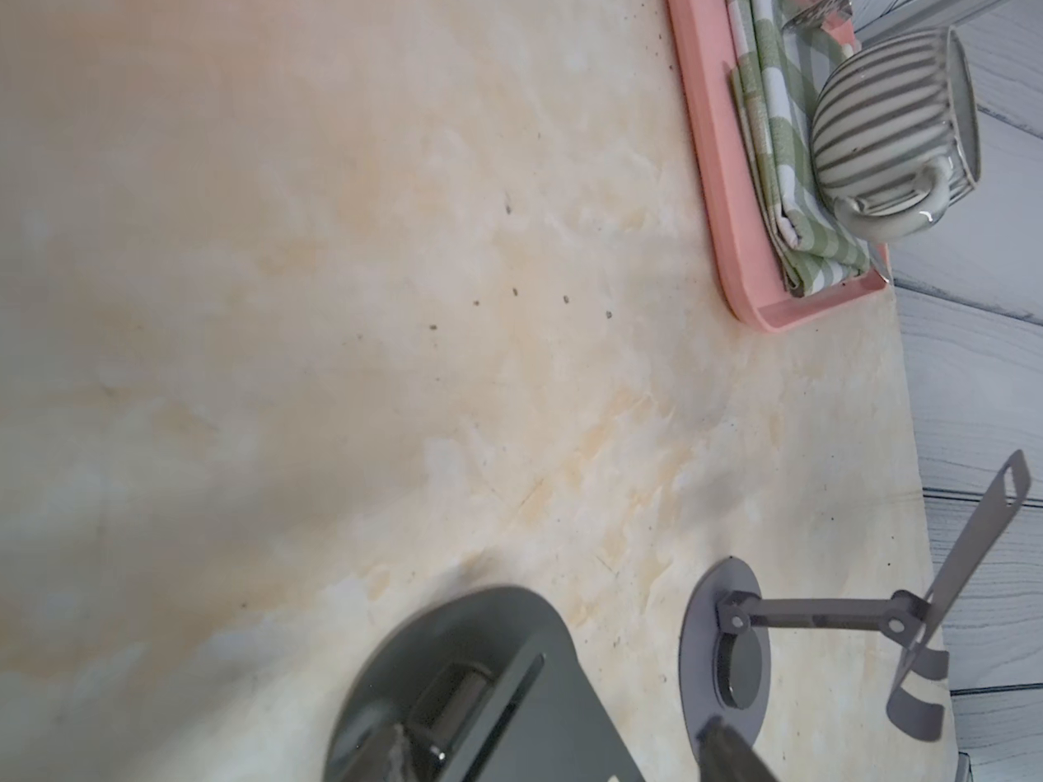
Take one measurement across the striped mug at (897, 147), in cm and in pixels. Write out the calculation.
True size: about 10.6 cm
Opposite edges: (874, 44), (916, 232)
Size in the image = sqrt((916 - 874)^2 + (232 - 44)^2) = 193 px
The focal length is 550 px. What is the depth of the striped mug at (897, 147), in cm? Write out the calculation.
Distance = focal length * true size / size in the image = 550 * 10.6 / 193 = 30.2 cm
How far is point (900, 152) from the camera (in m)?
0.301
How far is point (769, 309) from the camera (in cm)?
29.7
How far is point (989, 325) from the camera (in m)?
0.537
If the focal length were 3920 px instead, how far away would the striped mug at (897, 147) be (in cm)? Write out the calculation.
Distance = focal length * true size / size in the image = 3920 * 10.6 / 193 = 215.3 cm
